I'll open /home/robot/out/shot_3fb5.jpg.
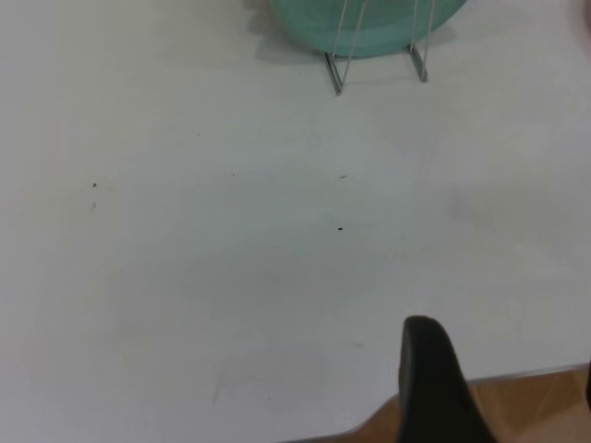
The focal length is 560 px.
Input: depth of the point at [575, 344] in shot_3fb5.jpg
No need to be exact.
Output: That's 431 mm.
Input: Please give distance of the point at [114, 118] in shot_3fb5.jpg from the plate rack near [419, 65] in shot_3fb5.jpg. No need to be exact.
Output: My estimate is 293 mm.
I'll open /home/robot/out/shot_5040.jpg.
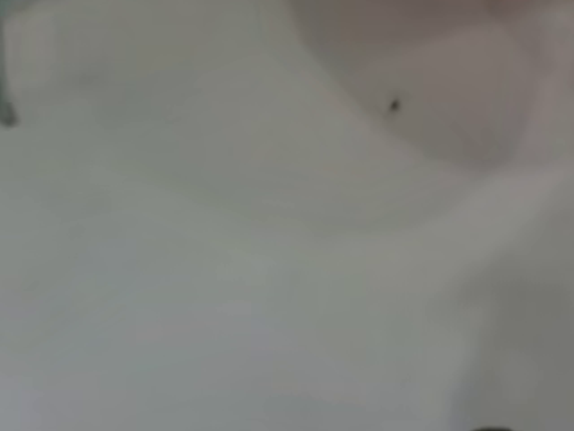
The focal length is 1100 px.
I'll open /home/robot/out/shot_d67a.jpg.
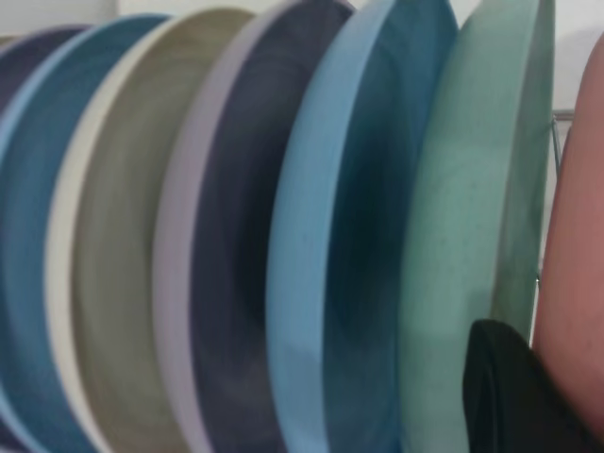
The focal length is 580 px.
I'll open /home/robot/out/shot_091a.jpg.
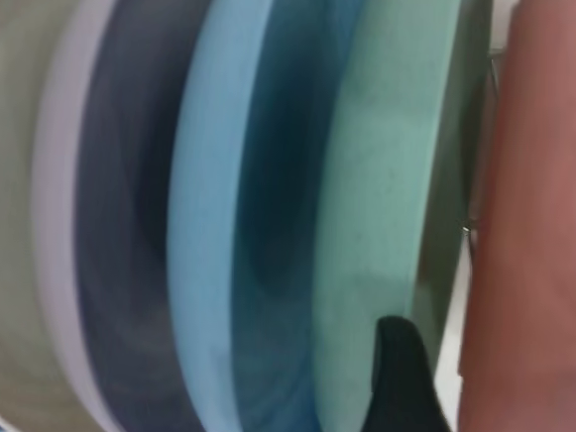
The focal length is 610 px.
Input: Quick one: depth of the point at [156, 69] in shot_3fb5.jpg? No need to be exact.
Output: The depth is 546 mm.
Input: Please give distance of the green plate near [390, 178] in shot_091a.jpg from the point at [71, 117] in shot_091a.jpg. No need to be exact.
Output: About 97 mm.
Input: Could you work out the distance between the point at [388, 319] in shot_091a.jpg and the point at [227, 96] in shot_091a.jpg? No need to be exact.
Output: ~62 mm
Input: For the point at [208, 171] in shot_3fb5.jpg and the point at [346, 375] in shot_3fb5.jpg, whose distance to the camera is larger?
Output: I think the point at [208, 171] in shot_3fb5.jpg.
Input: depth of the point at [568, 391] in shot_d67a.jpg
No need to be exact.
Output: 103 mm.
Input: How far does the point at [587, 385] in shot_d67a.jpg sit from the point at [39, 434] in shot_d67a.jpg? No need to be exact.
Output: approx 214 mm
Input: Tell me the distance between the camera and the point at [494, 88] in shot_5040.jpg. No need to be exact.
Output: 511 mm, roughly.
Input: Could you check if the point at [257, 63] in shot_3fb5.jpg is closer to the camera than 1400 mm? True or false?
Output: true
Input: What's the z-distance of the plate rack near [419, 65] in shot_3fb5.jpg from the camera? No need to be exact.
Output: It's 552 mm away.
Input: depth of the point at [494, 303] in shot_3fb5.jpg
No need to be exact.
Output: The depth is 444 mm.
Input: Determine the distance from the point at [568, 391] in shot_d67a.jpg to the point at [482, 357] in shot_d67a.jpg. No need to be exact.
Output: It's about 17 mm.
